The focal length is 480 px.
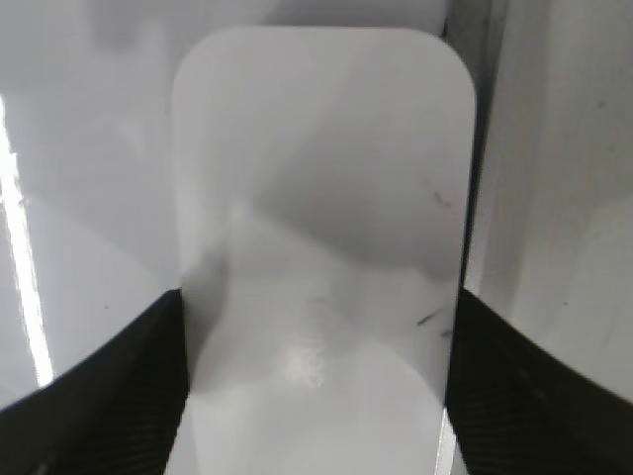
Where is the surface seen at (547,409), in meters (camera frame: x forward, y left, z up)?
(0.071, -0.033, -0.028)

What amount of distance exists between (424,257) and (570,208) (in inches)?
2.20

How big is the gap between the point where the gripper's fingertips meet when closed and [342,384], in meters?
0.017

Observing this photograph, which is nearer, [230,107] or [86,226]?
[230,107]

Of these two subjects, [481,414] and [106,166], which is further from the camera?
[106,166]

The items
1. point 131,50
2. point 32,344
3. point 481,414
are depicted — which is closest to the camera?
point 481,414

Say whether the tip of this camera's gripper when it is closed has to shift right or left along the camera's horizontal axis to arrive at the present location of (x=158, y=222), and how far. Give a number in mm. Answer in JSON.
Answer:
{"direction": "left", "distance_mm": 42}

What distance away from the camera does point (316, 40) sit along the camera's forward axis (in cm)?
9.2

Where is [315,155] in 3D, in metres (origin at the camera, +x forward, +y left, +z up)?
(0.098, 0.001, 0.013)

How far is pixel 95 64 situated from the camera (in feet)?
0.386

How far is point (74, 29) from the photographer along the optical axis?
11.5 cm

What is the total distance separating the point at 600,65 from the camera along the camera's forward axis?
0.391 feet

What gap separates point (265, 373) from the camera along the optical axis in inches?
4.36

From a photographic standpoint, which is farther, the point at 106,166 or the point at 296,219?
the point at 106,166

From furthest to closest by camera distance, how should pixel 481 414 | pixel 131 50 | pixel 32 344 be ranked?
pixel 32 344 → pixel 131 50 → pixel 481 414

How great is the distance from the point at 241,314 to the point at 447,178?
0.173ft

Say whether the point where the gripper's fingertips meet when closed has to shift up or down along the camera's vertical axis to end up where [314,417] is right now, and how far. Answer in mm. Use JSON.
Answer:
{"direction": "down", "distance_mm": 21}

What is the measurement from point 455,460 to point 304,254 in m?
0.106

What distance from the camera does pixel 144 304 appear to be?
0.141 m

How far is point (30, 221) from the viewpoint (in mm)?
132

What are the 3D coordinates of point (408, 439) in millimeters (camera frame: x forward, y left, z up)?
(115, -21, -52)

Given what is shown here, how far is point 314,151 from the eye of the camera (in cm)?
9.8

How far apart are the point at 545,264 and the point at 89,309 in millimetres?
131

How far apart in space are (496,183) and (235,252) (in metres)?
0.072

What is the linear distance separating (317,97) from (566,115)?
69 mm

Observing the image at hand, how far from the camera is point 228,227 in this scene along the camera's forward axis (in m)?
0.103

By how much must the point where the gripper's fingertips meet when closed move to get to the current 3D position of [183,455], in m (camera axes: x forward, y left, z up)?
(0.038, 0.043, -0.051)
